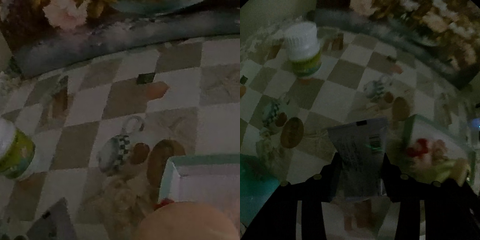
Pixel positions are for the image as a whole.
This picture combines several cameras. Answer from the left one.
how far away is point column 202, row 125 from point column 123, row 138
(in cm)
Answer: I'd say 9.3cm.
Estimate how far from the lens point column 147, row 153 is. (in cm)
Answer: About 29.0cm from the camera.
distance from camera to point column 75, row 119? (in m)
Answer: 0.385m from the camera.
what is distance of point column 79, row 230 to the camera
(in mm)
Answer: That's 267mm.
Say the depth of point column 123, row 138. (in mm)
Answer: Its depth is about 319mm.
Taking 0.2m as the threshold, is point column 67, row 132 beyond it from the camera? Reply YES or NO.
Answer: YES
